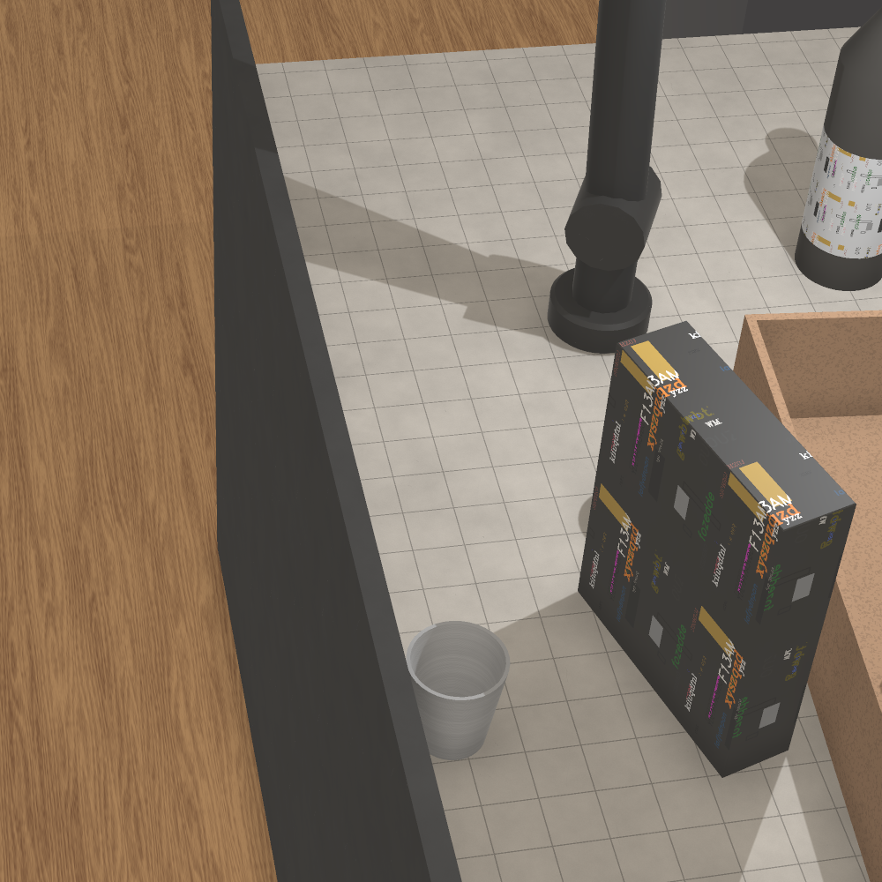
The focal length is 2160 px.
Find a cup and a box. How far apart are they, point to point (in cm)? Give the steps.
Cup: pixel (457, 673), depth ≈ 164.2 cm
Box: pixel (710, 545), depth ≈ 154.1 cm
Offset in the image plane ≈ 20.7 cm
Depth offset = 164.2 - 154.1 = 10.1 cm
Total distance = √(offset in the image plane² + depth offset²) = √(20.7² + 10.1²) = 23.0 cm
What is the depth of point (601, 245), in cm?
190.0
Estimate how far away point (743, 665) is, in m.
1.550
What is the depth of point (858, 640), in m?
1.579
